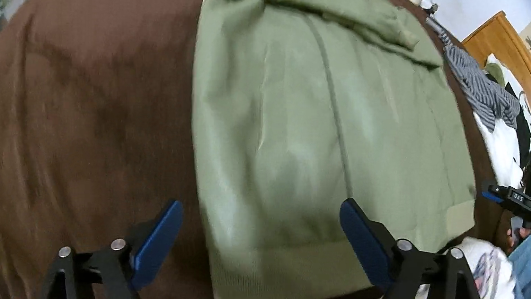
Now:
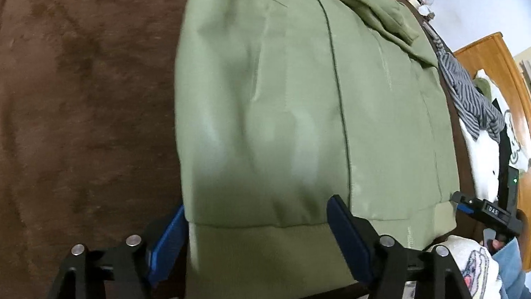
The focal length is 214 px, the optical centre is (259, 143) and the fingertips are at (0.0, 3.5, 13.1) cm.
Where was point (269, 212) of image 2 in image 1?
[277, 236]
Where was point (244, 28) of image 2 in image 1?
[246, 79]
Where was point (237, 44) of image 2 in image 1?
[241, 98]
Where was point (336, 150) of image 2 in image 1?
[335, 177]
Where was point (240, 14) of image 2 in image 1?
[241, 65]
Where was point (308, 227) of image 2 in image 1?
[313, 246]
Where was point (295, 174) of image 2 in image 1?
[298, 204]
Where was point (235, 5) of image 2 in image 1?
[235, 58]
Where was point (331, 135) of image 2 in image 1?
[331, 166]
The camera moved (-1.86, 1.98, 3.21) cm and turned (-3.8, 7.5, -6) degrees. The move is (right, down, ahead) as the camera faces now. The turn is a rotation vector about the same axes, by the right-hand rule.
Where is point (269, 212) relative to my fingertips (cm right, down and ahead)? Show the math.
Match in image 1: (277, 236)
Lens distortion: small
Corrected for the turn = (277, 236) rotated by (3.8, -7.5, 6) degrees = (240, 220)
Shift in x = 240 - 269 = -29 px
Pixels from centre = 240 - 259 = -19 px
Depth = (focal length * move right - pixels from centre * move ahead) / shift = (214 * (-1.86) - (-19) * 3.21) / (-29) = (-398.04 - (-60.99)) / (-29) = -337.05 / (-29) = 11.6 cm
Right of the camera ≈ 0.6 cm
Down from the camera ≈ 3.9 cm
From the fingertips = (right, down, depth) - fingertips = (0.6, 3.9, 11.6) - (0.0, 3.5, 13.1) = (0.6, 0.4, -1.5) cm
If I closed now, would that point be between the fingertips? yes
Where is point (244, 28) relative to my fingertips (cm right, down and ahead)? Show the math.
Match in image 1: (246, 79)
Lens distortion: too large to triangulate
Depth by eye ≈ 15.3 cm
Right of the camera ≈ -1.2 cm
Down from the camera ≈ -9.2 cm
From the fingertips = (right, down, depth) - fingertips = (-1.2, -9.2, 15.3) - (0.0, 3.5, 13.1) = (-1.2, -12.7, 2.2) cm
If I closed now, would that point be between the fingertips? no
